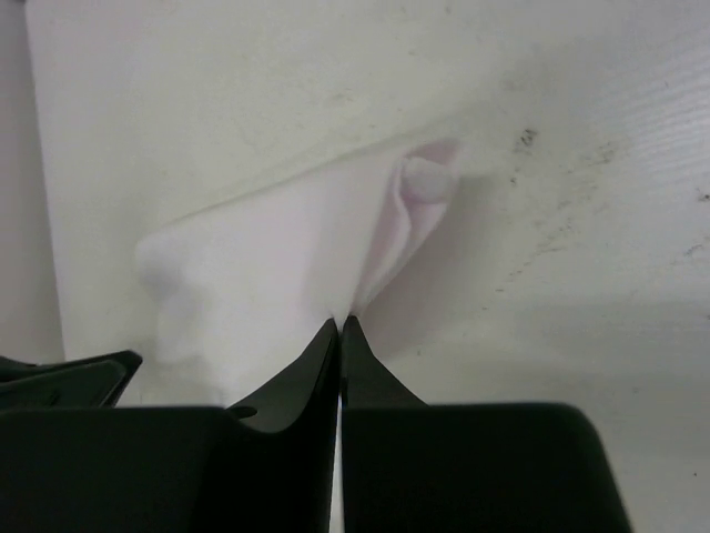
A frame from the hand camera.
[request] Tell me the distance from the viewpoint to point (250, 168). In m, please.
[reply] 0.316 m
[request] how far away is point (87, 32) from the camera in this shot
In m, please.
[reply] 0.508 m
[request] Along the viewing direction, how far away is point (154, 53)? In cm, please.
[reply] 40.0 cm
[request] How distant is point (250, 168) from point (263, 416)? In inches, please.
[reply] 10.7 in
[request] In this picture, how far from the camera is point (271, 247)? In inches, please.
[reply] 12.0 in
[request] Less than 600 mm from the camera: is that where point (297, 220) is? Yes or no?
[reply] yes
